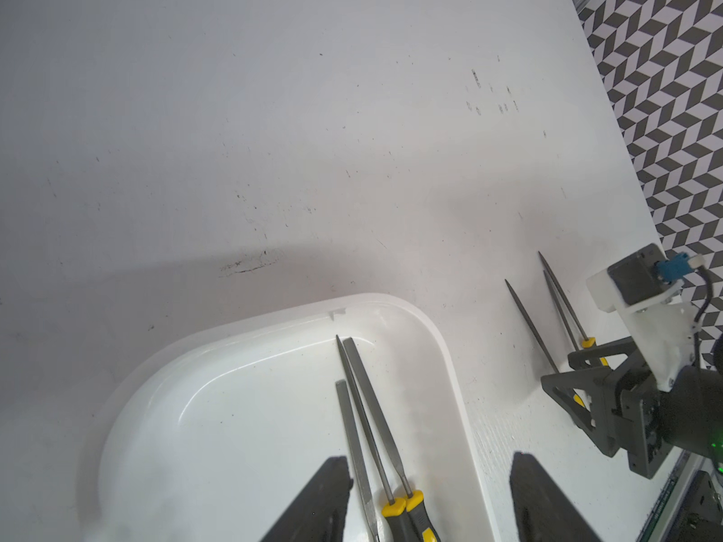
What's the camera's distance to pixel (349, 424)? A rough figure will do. 23 cm.
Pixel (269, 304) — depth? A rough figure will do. 23 cm.
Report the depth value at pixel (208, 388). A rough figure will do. 20 cm.
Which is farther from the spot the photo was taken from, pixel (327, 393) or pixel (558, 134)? Pixel (558, 134).
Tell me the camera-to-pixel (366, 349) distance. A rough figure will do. 24 cm.
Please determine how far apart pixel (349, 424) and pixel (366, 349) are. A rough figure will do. 5 cm.
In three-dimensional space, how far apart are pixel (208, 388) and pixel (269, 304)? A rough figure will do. 6 cm.
